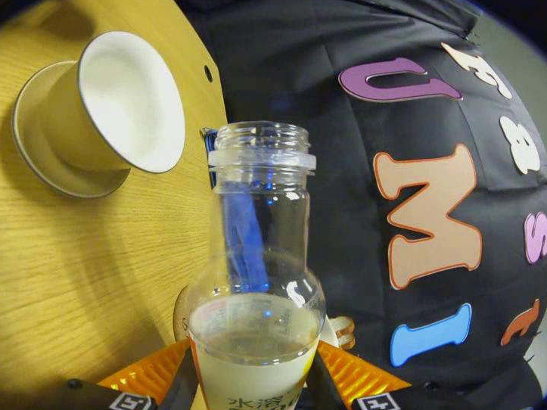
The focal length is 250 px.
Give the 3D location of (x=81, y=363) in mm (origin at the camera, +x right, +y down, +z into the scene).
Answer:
(-106, 95, 72)

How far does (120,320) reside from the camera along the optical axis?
123mm

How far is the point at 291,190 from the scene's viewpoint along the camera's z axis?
91mm

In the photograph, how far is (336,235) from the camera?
0.555 m

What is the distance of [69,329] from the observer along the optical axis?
7.8 centimetres

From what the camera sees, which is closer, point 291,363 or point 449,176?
point 291,363

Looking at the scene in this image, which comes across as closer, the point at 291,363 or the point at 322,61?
the point at 291,363

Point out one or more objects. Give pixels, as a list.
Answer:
- tilted water bottle (256, 297)

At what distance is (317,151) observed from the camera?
58.1cm

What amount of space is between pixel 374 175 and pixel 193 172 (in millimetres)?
425

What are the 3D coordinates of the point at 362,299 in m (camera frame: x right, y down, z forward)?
(0.227, 0.259, 0.529)

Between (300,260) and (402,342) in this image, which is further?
(402,342)

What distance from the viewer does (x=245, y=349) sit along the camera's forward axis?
7.7 centimetres

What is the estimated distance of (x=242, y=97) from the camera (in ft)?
2.036

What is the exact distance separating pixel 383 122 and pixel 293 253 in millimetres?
617

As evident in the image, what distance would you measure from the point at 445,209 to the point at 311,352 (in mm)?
619

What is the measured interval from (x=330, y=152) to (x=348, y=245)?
0.850 ft

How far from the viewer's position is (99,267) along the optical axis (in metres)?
0.123
